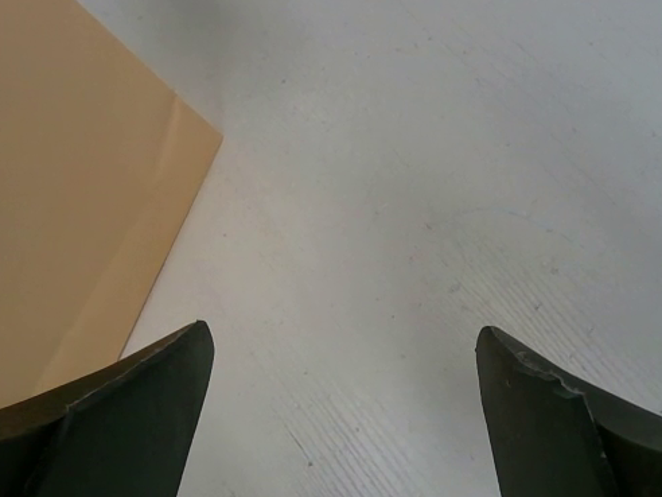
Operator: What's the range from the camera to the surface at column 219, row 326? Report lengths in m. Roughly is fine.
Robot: 0.34 metres.
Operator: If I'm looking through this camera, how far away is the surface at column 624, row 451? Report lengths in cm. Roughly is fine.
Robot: 6 centimetres.
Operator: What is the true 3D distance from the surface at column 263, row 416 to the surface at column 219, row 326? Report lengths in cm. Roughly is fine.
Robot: 6 centimetres.
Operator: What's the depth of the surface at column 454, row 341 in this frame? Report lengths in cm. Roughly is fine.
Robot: 29 centimetres.
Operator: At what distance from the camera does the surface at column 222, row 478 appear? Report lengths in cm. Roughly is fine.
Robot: 31 centimetres.
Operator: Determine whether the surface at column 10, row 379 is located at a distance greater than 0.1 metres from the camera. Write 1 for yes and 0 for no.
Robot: 1
